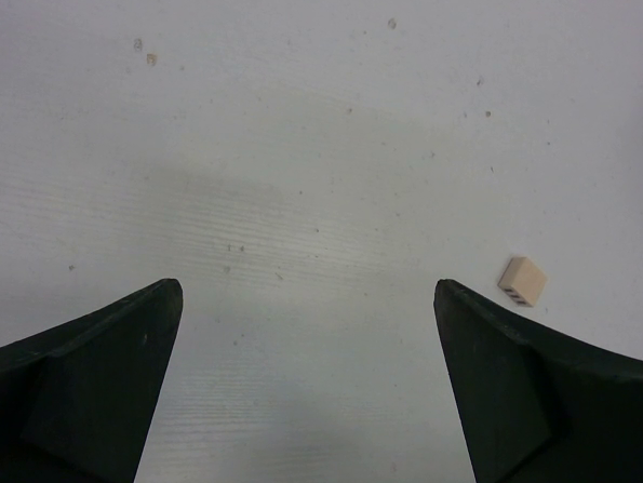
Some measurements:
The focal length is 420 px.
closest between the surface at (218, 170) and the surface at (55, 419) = the surface at (55, 419)
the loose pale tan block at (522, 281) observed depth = 348 millimeters
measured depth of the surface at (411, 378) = 306 millimeters
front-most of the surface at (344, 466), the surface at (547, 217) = the surface at (344, 466)
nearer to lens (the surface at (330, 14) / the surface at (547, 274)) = the surface at (330, 14)
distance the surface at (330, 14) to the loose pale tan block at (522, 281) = 261 millimeters
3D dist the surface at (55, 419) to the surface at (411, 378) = 256 millimeters
